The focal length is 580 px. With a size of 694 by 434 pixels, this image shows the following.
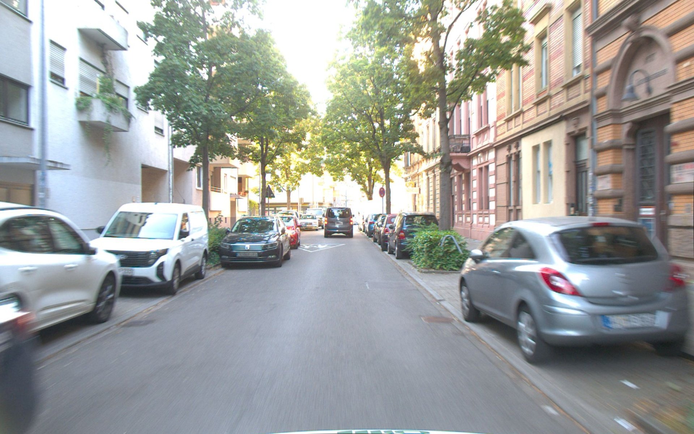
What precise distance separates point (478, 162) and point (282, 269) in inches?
553

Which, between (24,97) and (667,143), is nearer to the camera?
(667,143)

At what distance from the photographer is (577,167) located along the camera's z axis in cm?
1712

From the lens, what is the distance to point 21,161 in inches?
594

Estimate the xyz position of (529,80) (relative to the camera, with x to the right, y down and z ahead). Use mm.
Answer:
(6312, -4535, 20840)

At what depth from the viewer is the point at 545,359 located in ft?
19.6

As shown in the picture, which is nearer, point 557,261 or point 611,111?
point 557,261

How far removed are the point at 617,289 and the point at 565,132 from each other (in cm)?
1265

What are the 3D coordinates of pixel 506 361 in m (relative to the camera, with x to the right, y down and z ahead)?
(1.70, 1.55, 6.42)

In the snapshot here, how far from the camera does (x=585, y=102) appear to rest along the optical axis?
15662 millimetres

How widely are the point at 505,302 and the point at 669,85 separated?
804 centimetres

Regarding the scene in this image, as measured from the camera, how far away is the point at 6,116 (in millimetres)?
14734

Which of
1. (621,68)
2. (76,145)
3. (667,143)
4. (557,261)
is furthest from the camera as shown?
(76,145)

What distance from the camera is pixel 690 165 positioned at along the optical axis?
1119 centimetres

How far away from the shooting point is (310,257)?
21.6 metres

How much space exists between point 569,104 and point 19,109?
50.6 ft

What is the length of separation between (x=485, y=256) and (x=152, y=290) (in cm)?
758

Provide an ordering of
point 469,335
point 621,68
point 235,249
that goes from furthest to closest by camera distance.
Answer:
point 235,249 > point 621,68 > point 469,335

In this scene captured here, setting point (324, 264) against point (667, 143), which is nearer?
point (667, 143)

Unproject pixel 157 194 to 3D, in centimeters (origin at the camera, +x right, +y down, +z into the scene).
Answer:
(-934, -86, 2797)

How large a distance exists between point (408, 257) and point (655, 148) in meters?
9.87

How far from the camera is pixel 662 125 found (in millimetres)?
13023

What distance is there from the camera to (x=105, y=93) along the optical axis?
19.1 metres
